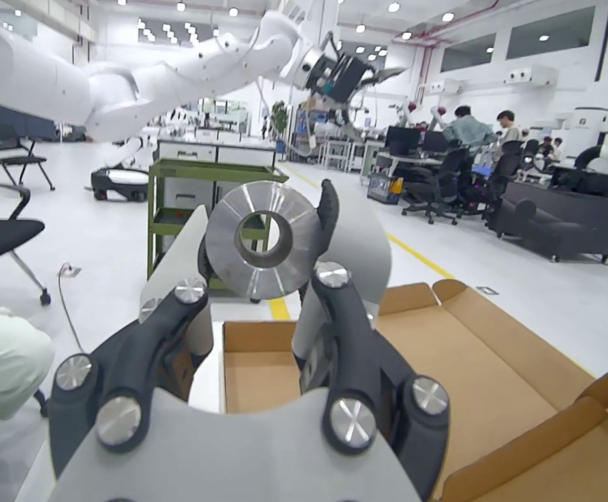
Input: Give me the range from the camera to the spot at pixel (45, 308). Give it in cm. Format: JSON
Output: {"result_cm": 140}
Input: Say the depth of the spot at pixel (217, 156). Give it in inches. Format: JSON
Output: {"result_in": 67}
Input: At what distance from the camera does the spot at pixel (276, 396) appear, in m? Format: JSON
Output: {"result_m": 0.53}
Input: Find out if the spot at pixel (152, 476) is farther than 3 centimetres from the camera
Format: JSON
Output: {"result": true}
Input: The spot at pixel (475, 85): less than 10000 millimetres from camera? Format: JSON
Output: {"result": true}
